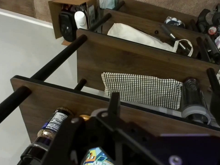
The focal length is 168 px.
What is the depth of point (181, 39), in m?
1.04
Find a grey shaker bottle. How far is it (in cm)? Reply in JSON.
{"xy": [191, 100], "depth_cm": 66.0}
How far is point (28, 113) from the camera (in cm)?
47.8
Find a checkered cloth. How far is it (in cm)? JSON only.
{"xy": [143, 89], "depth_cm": 82.2}
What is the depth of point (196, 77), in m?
0.76
